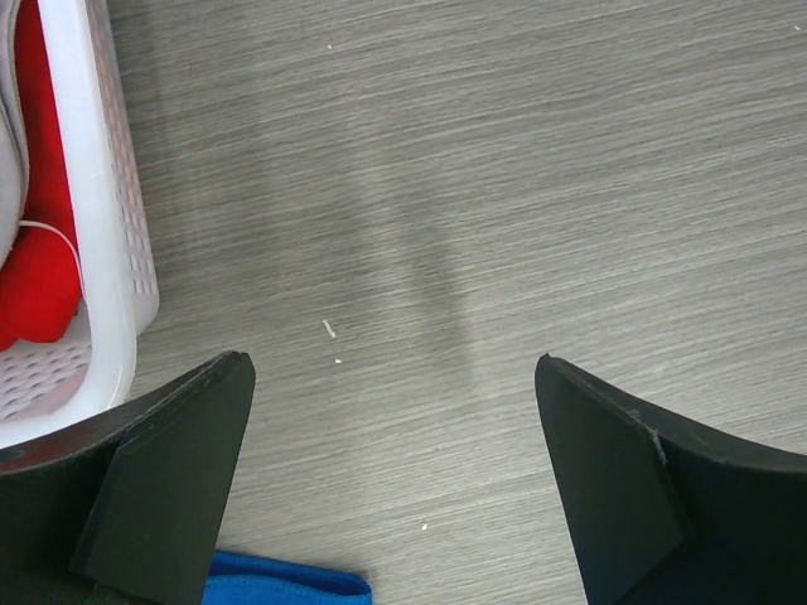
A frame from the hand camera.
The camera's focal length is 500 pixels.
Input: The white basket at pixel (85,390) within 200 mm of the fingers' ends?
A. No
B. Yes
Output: B
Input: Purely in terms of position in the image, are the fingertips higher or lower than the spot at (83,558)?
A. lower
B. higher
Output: B
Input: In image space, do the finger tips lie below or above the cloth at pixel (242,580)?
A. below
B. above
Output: B
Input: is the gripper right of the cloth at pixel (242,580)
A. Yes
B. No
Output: A
